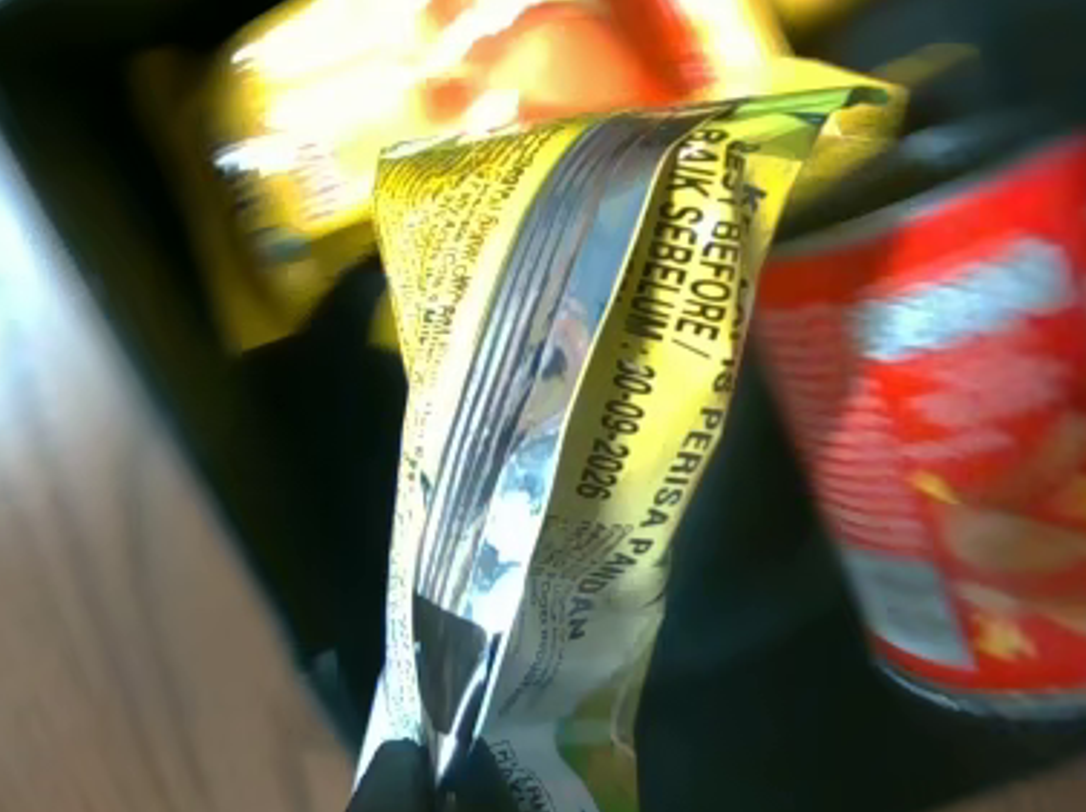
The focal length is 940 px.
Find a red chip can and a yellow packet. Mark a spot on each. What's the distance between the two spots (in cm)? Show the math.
Red chip can: at (960, 352), depth ≈ 15.7 cm
Yellow packet: at (525, 488), depth ≈ 9.0 cm
Difference in the image plane ≈ 8.4 cm
Depth difference = 15.7 − 9.0 = 6.7 cm
Straight-line distance = √(difference in the image plane² + depth difference²) = √(8.4² + 6.7²) = 10.7 cm
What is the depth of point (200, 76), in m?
0.185
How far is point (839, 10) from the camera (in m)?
0.190
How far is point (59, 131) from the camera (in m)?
0.156
